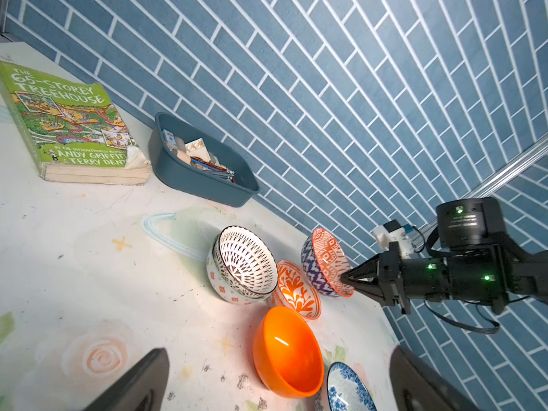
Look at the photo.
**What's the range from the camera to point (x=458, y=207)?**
28.4 cm

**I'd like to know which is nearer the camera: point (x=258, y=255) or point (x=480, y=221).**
Point (x=480, y=221)

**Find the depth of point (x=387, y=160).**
70.6 cm

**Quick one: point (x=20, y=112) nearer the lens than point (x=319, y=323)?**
Yes

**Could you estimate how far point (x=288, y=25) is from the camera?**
51.1 cm

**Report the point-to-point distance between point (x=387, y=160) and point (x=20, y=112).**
78.0 cm

